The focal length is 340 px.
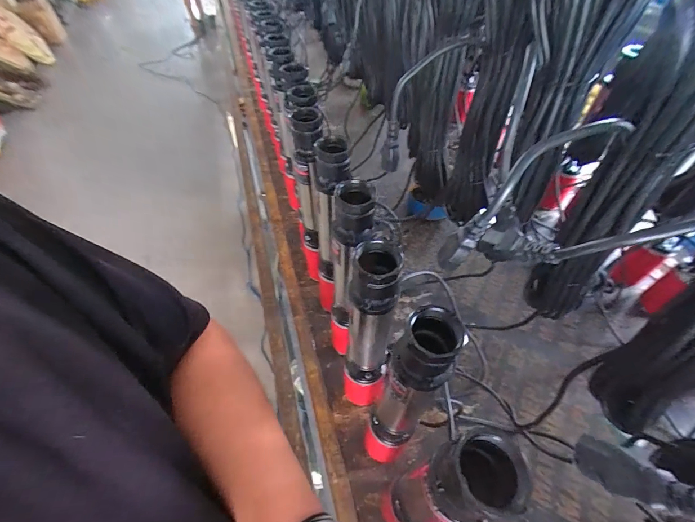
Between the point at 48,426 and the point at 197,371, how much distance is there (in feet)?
0.505

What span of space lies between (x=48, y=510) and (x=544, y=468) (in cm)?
73.5

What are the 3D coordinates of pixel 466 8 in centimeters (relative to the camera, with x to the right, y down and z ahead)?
(14.7, -31.2, 41.5)

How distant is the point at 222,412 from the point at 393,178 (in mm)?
886

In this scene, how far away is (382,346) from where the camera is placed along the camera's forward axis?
484 mm

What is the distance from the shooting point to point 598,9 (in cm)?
25.5

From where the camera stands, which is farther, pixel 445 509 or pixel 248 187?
pixel 248 187

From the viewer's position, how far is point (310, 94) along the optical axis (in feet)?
2.041

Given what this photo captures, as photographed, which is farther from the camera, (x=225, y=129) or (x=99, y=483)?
(x=225, y=129)

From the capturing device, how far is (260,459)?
0.983 ft

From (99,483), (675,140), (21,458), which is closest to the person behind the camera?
(21,458)

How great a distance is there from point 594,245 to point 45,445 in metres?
0.329

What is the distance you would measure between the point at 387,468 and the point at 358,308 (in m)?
0.383

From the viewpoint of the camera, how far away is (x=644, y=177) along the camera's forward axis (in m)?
0.245

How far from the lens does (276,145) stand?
1241 mm

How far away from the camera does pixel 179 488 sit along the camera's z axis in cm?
24.1

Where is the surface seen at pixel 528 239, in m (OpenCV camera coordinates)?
(0.137, -0.016, 0.254)

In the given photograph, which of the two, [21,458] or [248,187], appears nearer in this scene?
[21,458]

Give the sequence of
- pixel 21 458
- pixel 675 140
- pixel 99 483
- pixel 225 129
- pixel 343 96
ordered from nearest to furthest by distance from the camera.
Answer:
1. pixel 21 458
2. pixel 99 483
3. pixel 675 140
4. pixel 343 96
5. pixel 225 129

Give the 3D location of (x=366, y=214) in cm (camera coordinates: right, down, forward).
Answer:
(2.5, -6.1, 44.2)

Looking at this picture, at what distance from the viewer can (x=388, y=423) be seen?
1.629 ft

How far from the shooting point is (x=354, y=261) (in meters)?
0.378

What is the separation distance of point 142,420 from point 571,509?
0.715 metres
